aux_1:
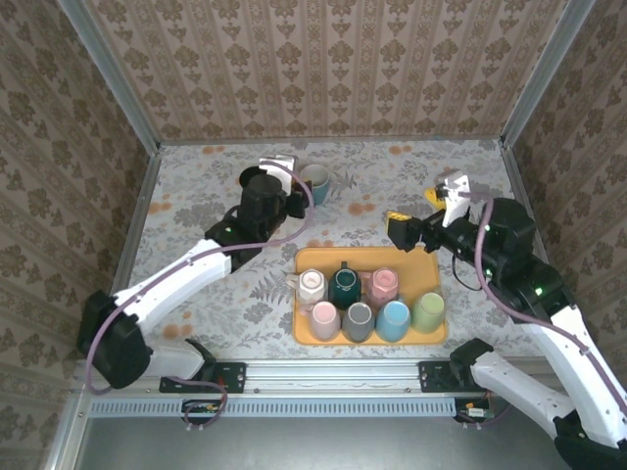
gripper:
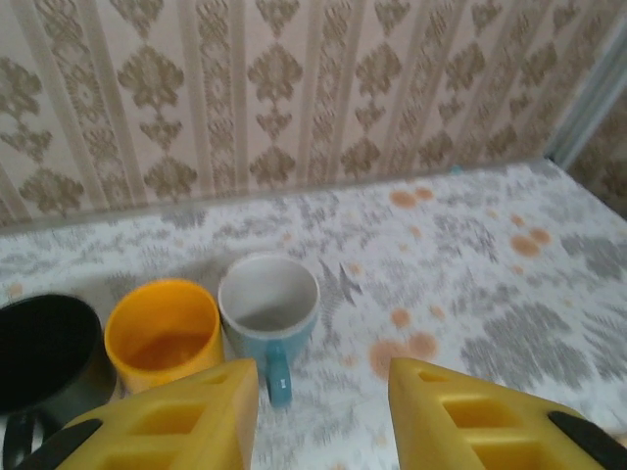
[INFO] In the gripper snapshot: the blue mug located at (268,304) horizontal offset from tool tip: Left: 1.8in.
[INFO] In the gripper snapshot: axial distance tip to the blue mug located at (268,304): 8.6in.
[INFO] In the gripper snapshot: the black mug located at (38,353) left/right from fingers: Left: 8.6in.
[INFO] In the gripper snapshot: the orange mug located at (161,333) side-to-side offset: Left: 5.6in.
